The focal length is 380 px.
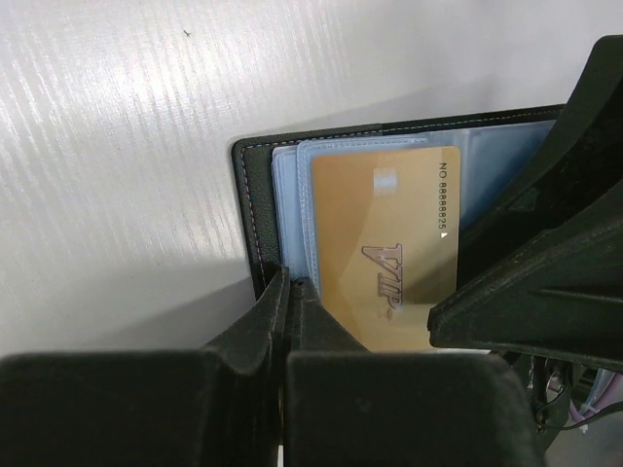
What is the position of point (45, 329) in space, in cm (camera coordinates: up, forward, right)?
(-2.6, 10.7, -7.6)

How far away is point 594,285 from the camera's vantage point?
0.394 feet

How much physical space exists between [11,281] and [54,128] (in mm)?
43

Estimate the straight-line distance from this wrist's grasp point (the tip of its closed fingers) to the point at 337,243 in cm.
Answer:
2.4

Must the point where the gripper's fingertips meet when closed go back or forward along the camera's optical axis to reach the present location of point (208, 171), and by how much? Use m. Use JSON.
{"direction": "back", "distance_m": 0.020}

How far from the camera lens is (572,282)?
0.394ft

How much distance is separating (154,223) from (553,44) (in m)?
0.29

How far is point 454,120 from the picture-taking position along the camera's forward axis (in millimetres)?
152

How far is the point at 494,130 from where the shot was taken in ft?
0.48

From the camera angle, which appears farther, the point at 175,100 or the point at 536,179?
the point at 536,179

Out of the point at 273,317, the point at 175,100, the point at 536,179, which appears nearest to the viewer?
the point at 273,317

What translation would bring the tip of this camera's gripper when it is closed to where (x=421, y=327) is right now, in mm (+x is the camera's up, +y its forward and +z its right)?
(-17, 2, 49)

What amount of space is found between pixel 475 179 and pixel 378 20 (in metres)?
0.08

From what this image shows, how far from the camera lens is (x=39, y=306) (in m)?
0.10

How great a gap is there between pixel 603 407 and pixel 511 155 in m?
0.45

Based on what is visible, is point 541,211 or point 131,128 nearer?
point 131,128

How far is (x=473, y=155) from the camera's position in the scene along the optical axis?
14.6 centimetres

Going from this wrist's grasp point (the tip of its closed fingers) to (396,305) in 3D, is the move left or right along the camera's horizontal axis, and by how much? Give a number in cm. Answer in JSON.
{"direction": "right", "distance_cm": 3.8}

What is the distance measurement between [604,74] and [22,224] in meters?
0.19

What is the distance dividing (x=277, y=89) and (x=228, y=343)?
0.318 ft

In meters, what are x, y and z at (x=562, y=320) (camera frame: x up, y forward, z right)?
(-0.028, 0.126, 0.083)

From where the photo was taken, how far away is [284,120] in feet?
0.47

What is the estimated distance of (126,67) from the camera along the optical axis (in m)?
0.11

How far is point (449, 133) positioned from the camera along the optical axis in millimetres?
142

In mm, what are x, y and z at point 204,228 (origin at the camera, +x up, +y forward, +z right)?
(3, 131, -37)

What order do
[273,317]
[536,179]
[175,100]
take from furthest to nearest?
[536,179] → [175,100] → [273,317]
